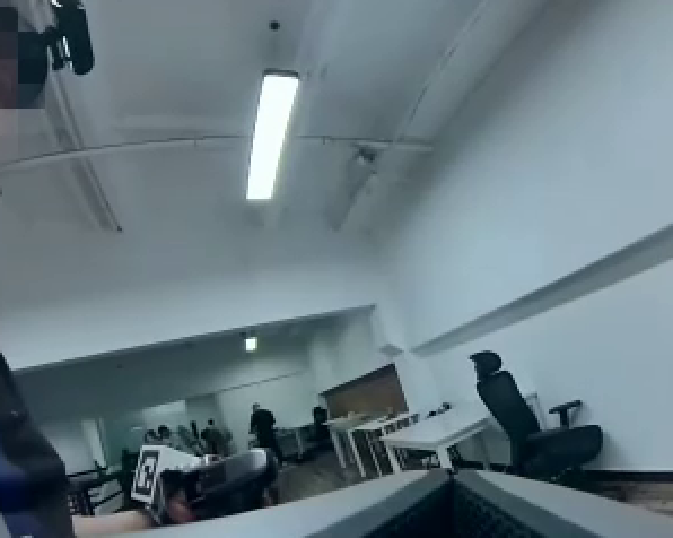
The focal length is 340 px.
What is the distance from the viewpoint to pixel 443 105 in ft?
8.251

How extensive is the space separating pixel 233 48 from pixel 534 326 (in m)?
2.872

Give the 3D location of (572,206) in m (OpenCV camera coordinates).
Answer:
(1.329, -0.402, 1.645)

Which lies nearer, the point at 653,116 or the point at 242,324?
the point at 653,116

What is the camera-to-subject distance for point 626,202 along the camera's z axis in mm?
1312

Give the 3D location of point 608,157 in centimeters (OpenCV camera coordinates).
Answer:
(138.0, -65.2, 139.1)

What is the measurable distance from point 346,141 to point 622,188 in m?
2.013

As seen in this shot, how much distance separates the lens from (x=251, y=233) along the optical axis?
3953mm

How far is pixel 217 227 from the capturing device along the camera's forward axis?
388.4 cm

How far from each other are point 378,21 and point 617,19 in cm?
145.4

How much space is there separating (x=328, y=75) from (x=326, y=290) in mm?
2213

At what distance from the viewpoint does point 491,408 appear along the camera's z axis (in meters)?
1.778

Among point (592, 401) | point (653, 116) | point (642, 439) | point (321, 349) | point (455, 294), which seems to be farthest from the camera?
point (321, 349)

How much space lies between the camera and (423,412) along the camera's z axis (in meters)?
3.639

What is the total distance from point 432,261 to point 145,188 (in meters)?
2.846

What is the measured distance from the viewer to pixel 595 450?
1.403 m

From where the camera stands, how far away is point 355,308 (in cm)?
396.7

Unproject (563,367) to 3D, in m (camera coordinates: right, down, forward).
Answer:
(1.532, 0.673, 1.914)

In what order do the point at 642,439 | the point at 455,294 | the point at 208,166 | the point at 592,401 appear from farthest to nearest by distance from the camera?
the point at 208,166
the point at 455,294
the point at 592,401
the point at 642,439

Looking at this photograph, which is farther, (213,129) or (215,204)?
(215,204)

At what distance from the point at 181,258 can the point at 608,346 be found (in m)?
3.914

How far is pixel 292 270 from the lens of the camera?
3.914 meters

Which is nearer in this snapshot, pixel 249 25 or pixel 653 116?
pixel 653 116
